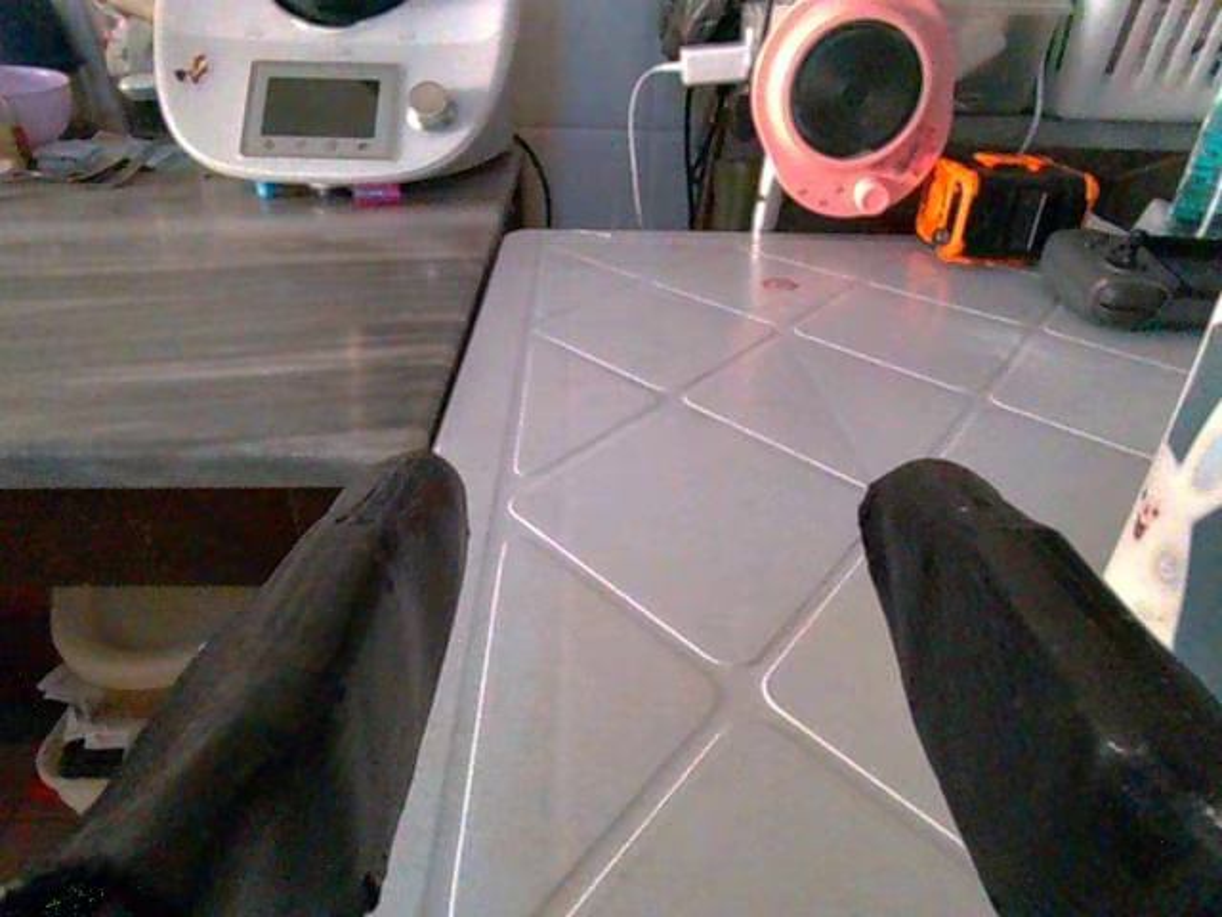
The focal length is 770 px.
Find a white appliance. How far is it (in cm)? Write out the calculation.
Location: (281, 90)
Endpoints: (159, 92), (503, 92)
Size in the image = 503 - 159 = 344 px
Actual size ≈ 27.2 cm
Distance from the camera = focal length * actual size / size in the image = 770 * 27.2 / 344 = 60.9 cm
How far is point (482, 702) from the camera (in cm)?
18.6
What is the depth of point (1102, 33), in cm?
52.4
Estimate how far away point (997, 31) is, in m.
0.54
